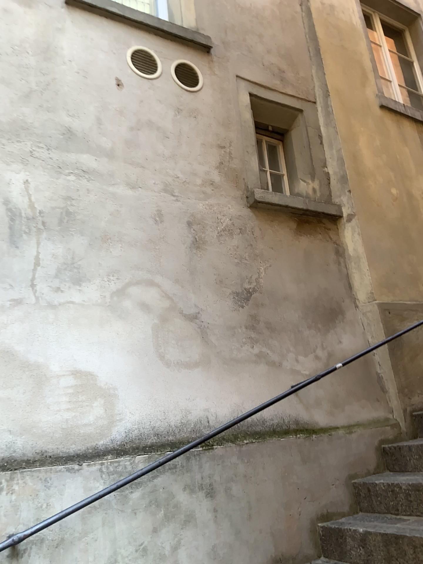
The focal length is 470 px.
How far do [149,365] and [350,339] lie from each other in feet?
4.72

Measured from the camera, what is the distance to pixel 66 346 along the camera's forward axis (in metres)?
2.30

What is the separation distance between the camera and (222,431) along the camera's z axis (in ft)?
7.97

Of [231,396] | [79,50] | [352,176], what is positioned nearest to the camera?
[231,396]

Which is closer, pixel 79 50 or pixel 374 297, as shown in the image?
pixel 79 50

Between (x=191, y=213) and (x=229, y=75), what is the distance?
1284mm

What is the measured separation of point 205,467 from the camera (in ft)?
7.55

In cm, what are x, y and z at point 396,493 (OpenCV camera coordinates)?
(95, 109, 242)

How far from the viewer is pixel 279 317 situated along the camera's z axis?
3.03 meters

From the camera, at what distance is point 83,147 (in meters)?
2.78

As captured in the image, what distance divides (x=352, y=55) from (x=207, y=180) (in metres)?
2.22

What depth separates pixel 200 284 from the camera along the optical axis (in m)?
2.86

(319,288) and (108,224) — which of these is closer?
(108,224)

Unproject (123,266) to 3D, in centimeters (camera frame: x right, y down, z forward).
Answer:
(-50, -8, 265)

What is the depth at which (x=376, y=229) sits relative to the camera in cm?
363

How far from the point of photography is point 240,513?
90.0 inches

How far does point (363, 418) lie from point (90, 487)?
5.59ft

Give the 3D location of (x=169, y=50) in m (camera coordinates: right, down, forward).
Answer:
(-0.30, -1.62, 3.33)

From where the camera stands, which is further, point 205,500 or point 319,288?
point 319,288

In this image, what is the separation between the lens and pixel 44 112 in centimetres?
270

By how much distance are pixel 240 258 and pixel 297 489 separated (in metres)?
1.41

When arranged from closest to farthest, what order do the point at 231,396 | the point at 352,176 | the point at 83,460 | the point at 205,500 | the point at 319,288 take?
the point at 83,460, the point at 205,500, the point at 231,396, the point at 319,288, the point at 352,176

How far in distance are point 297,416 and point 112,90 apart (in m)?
2.31
